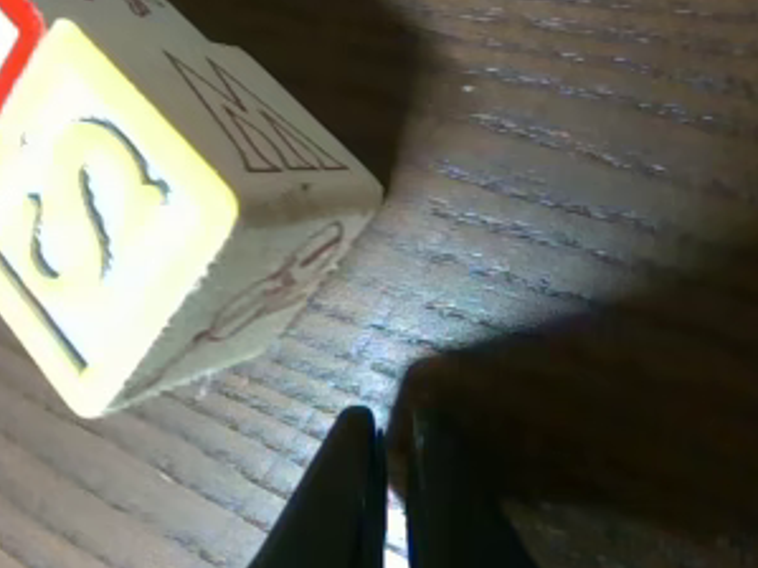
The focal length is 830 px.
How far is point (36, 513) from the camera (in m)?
0.126
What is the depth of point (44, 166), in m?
0.083
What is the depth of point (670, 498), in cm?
8.6
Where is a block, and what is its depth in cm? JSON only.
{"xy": [166, 201], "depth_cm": 7.6}
